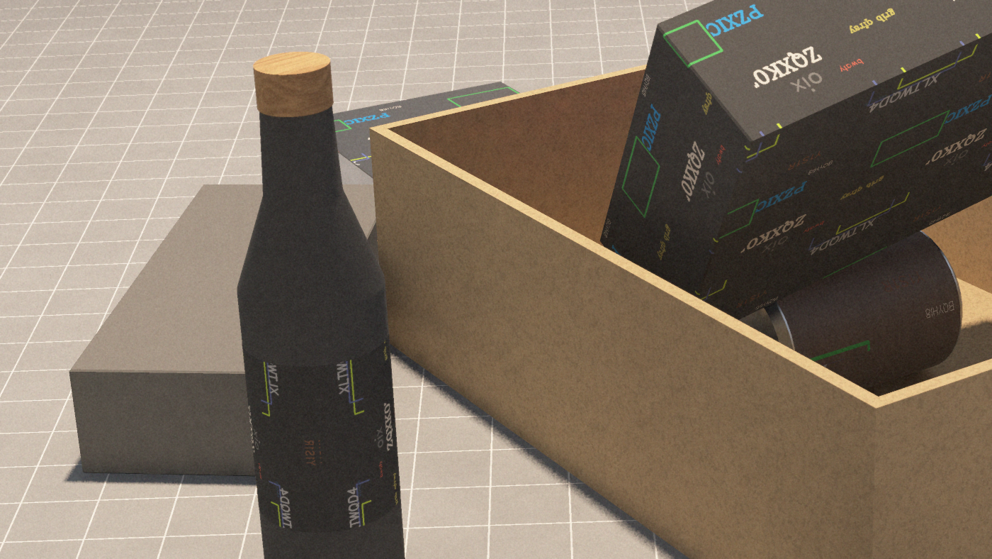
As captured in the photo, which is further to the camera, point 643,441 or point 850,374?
point 850,374

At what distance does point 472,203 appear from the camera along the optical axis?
40.08 inches

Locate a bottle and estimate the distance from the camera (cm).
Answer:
[315,338], 84.1 cm

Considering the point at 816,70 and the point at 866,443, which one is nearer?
the point at 866,443

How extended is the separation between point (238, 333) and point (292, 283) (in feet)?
0.647

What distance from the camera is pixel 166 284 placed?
1.088 metres

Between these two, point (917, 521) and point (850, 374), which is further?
point (850, 374)

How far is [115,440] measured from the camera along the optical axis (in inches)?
39.73

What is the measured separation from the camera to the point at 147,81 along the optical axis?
159.8cm

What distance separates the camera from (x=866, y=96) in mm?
872

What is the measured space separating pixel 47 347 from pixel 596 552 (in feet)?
1.234

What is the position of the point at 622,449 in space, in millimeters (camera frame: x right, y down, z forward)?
(56, 75, 948)

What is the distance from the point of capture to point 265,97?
2.696 ft

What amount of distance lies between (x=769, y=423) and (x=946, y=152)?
0.195 m

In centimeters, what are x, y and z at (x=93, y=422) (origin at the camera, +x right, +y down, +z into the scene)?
(-19.0, 6.7, 100.7)

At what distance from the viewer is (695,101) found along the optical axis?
0.870 meters

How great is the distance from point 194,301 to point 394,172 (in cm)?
12.0

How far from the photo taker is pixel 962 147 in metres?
0.973
